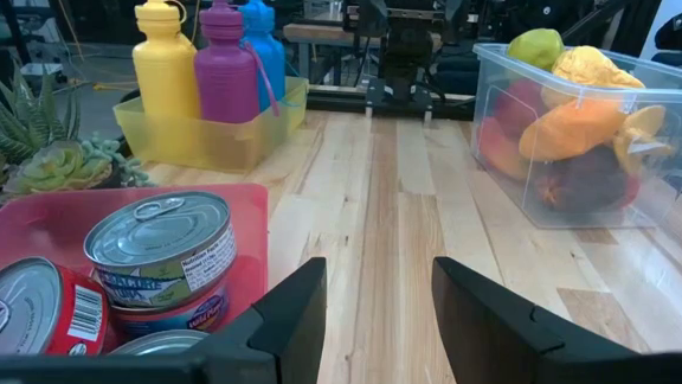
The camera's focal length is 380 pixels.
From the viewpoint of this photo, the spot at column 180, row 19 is 19.0 inches away.
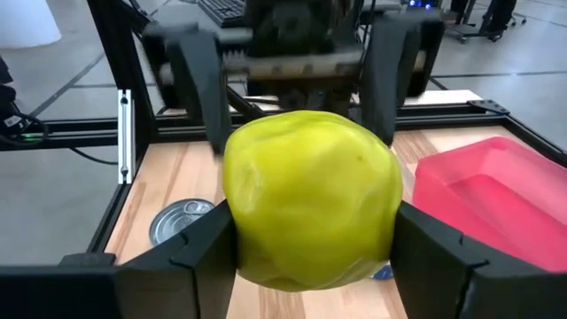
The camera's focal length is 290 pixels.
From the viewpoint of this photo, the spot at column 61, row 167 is 67.0 inches away.
